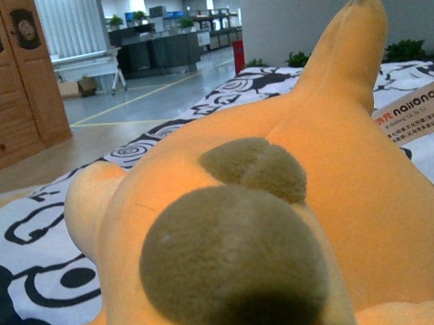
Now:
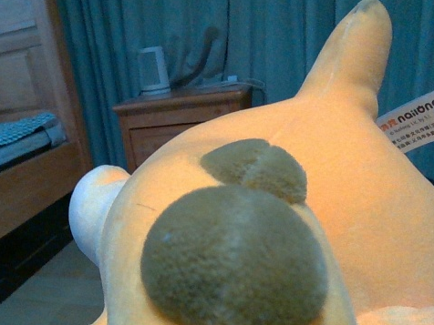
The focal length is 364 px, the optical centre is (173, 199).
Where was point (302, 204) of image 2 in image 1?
on the gripper
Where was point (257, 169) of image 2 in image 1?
moved
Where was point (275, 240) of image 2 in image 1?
on the gripper
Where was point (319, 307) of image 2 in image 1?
on the gripper
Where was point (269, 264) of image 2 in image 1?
on the gripper
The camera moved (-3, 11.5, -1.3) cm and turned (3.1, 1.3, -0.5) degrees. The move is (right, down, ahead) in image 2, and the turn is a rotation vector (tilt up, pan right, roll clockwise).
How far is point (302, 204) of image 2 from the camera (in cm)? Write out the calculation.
In image 1: it moves with the camera, so can't triangulate
Depth by eye ≈ 7.8 cm
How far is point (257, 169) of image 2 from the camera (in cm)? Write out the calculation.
In image 1: it moved, so can't triangulate
Depth by eye ≈ 7.4 cm
